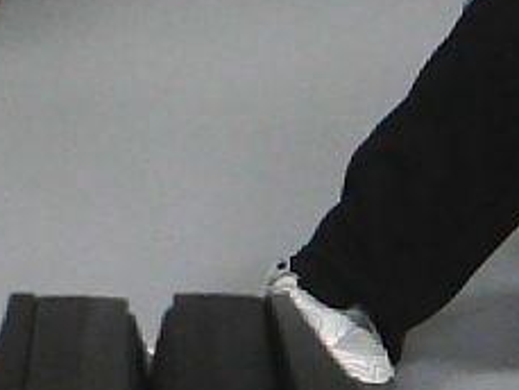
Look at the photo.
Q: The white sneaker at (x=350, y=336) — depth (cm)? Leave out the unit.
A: 129.6
